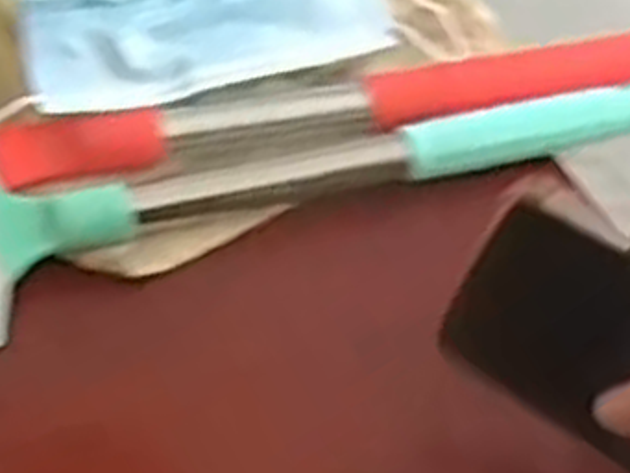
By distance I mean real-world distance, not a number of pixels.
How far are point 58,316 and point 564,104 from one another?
0.242 meters

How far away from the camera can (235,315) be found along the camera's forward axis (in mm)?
593

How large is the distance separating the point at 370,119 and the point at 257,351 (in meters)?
0.127

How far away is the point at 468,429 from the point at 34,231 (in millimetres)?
198

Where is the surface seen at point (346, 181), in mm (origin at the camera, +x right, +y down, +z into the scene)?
(14, -24, 638)

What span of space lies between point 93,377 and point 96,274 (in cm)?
5.3

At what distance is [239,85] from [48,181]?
3.95 inches

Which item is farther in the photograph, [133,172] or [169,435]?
[133,172]

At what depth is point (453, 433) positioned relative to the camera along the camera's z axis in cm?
55.7

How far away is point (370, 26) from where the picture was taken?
66.5 centimetres

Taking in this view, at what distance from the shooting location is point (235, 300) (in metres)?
0.598

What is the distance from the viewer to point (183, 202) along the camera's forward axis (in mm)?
615

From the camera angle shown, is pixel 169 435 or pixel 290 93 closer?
pixel 169 435

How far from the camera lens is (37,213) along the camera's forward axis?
0.597 meters

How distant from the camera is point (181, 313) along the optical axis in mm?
592

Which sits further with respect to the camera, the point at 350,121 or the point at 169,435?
the point at 350,121

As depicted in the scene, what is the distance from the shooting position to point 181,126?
2.048 feet

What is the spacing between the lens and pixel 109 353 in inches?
22.71

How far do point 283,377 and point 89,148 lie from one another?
13.2 centimetres

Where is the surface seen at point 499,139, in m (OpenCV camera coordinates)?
(0.082, -0.043, 0.637)

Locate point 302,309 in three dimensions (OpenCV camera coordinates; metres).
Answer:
(-0.005, 0.031, 0.599)
